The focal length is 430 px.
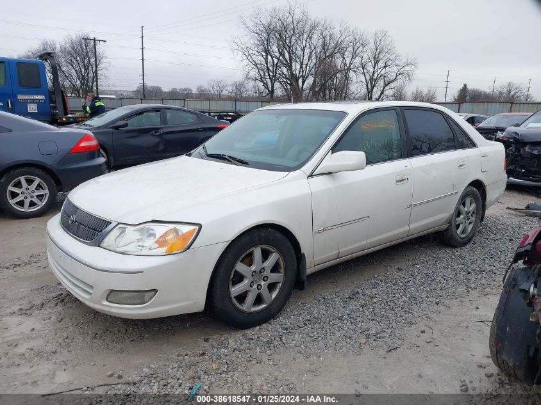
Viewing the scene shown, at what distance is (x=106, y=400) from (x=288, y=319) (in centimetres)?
139

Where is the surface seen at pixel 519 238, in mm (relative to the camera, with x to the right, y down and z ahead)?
(3091, 445, 5377)

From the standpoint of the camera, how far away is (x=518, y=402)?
2476mm

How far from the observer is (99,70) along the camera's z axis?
67107mm

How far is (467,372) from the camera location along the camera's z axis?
2.74 meters

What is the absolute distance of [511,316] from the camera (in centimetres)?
230

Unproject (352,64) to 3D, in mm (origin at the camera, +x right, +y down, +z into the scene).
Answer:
(9244, -15582, 48974)

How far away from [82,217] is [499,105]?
3443cm

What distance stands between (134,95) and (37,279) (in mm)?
70375

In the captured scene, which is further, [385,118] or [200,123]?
[200,123]

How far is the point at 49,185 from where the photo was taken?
19.3 ft

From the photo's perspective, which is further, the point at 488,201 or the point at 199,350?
the point at 488,201

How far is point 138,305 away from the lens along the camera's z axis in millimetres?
2728

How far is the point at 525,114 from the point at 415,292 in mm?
10678

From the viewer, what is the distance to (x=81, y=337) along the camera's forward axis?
9.86ft

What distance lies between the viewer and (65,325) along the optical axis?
315cm

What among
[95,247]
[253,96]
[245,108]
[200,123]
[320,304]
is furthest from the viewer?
[253,96]

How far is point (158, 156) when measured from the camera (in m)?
8.98

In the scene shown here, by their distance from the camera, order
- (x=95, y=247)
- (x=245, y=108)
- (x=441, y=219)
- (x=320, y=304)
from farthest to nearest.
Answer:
(x=245, y=108) → (x=441, y=219) → (x=320, y=304) → (x=95, y=247)

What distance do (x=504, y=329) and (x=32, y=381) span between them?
2695 millimetres

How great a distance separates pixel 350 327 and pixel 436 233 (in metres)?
2.29

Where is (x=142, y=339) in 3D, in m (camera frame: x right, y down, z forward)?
(-0.90, 0.96, 3.03)

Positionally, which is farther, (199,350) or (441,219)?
(441,219)
